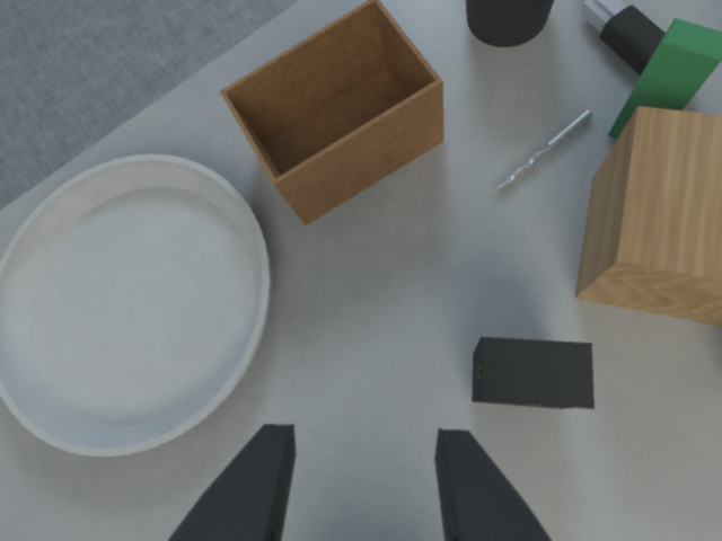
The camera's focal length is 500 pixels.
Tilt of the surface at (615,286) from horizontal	90°
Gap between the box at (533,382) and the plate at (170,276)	3 inches
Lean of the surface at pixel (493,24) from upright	3°
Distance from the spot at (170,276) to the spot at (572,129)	7 inches
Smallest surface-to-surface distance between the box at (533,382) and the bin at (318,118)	3 inches
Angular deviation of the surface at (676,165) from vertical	90°
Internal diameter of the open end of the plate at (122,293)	5 inches
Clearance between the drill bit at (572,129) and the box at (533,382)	3 inches
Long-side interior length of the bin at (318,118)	3 inches
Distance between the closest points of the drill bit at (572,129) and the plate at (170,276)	4 inches
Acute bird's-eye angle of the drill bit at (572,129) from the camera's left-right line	39°
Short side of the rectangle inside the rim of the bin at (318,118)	2 inches
